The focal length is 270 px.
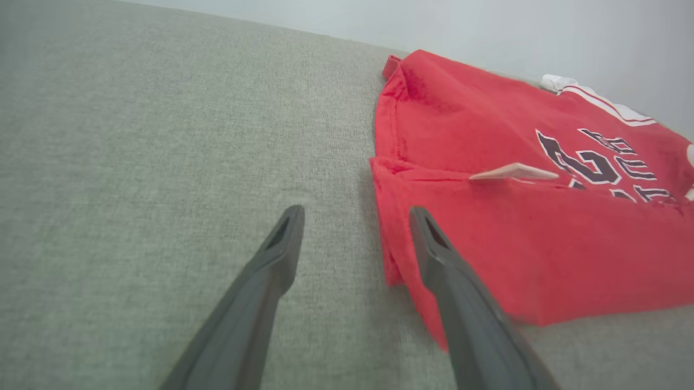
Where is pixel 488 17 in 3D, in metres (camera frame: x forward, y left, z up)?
(0.460, -0.255, 0.345)

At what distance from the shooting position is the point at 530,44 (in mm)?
504

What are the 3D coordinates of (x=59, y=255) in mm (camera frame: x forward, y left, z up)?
(97, 115, -20)

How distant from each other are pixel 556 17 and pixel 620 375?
24.20 inches

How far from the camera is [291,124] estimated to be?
6.59 inches

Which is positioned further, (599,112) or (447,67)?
(599,112)

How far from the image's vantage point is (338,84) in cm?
21.1

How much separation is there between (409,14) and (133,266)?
1.756 ft

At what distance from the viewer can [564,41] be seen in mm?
503

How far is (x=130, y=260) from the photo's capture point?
4.02 inches

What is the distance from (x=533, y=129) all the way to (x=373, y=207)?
0.565 feet

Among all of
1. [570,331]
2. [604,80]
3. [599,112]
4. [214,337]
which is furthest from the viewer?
[604,80]

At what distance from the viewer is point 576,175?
0.657ft

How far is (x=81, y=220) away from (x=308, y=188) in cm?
10.0

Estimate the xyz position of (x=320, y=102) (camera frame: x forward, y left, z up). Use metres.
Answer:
(0.189, 0.020, 0.076)

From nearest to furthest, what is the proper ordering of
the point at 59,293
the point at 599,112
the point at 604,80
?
the point at 59,293 < the point at 599,112 < the point at 604,80

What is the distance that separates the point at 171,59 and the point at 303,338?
0.213 metres

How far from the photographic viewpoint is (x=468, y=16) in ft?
1.500

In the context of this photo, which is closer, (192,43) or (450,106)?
(450,106)

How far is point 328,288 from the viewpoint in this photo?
0.113 m

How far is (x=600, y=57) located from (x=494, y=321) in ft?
2.545

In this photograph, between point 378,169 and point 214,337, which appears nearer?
point 214,337

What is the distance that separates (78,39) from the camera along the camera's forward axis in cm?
18.3
